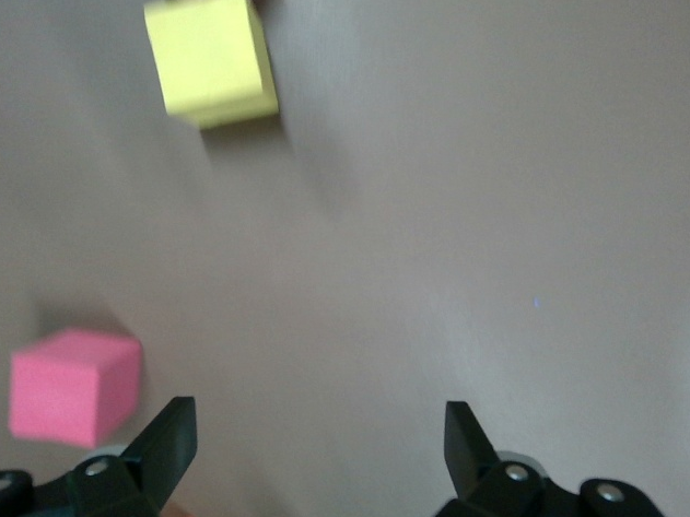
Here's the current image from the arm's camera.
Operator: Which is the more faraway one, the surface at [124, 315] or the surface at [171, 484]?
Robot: the surface at [124, 315]
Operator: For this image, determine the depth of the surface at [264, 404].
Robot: about 35.6 cm
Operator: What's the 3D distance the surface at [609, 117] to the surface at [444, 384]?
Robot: about 24.5 cm
